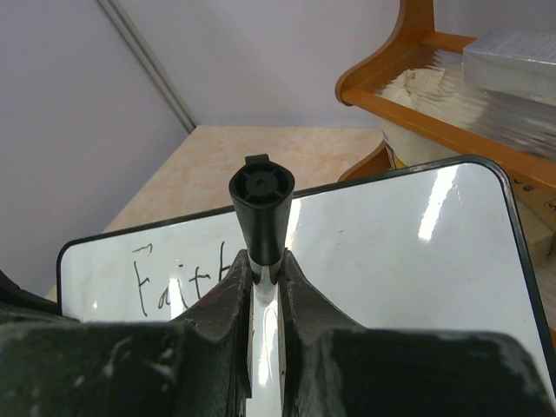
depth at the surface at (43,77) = 635 mm
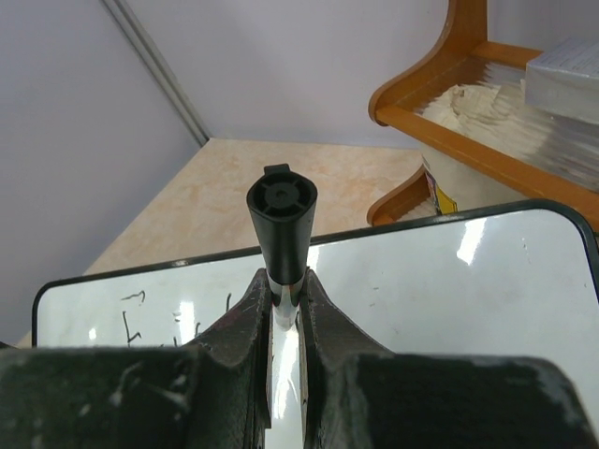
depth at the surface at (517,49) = 354 mm
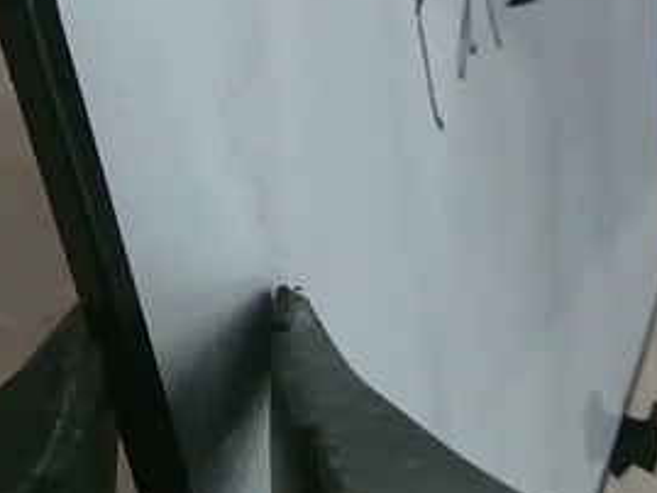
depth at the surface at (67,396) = 101 mm
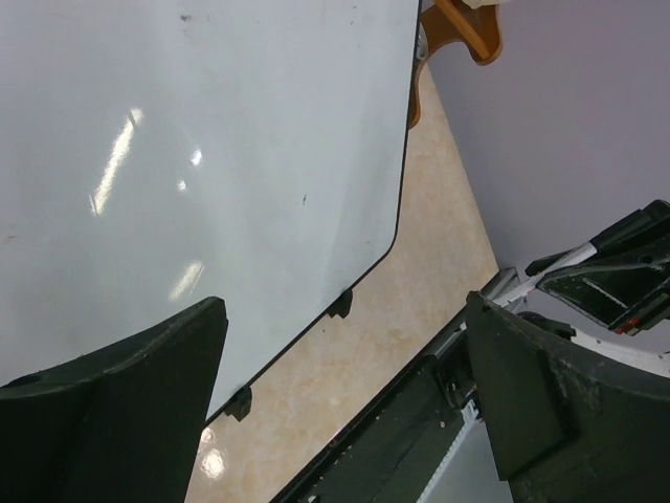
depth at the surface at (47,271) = 153 mm
